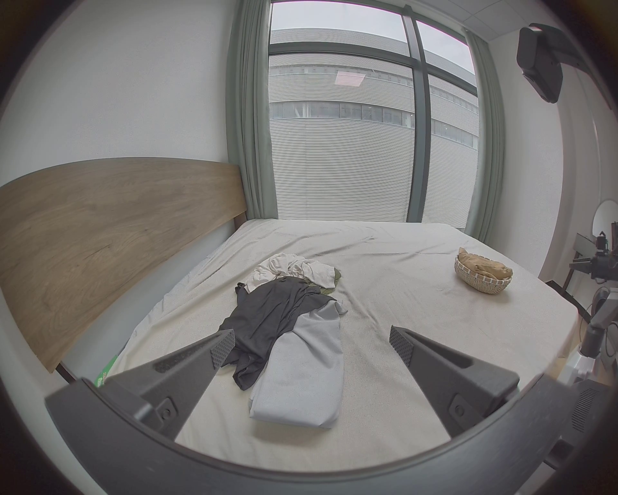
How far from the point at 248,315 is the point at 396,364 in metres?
0.364

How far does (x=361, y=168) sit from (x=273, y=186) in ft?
2.621

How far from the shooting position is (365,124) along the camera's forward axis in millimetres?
1209

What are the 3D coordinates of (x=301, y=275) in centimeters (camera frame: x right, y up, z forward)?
(-2.3, -9.6, 58.7)

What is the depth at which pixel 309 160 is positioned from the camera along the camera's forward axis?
4.412 feet

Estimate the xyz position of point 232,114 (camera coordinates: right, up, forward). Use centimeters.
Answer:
(-59.5, 105.2, 102.2)

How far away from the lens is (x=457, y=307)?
0.421 m

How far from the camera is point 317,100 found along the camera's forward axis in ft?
3.708

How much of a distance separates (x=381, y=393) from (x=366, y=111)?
177.5cm

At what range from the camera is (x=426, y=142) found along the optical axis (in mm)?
1135

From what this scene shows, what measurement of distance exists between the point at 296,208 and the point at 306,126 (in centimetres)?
73.8

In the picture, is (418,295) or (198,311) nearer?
(198,311)

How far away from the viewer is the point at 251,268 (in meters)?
0.645

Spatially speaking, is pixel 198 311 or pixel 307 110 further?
pixel 307 110

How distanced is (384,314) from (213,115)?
146.8 cm

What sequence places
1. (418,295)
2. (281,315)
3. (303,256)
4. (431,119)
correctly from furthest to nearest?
(431,119) > (303,256) > (418,295) > (281,315)

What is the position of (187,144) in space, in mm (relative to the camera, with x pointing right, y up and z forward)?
(-623, 536, 656)

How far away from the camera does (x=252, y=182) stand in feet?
4.110

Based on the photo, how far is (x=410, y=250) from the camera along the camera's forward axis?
82.4cm

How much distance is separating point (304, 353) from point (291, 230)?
88.5 cm

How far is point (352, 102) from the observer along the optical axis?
112.8 cm

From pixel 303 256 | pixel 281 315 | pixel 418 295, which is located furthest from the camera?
pixel 303 256

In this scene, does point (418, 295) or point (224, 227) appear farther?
point (224, 227)
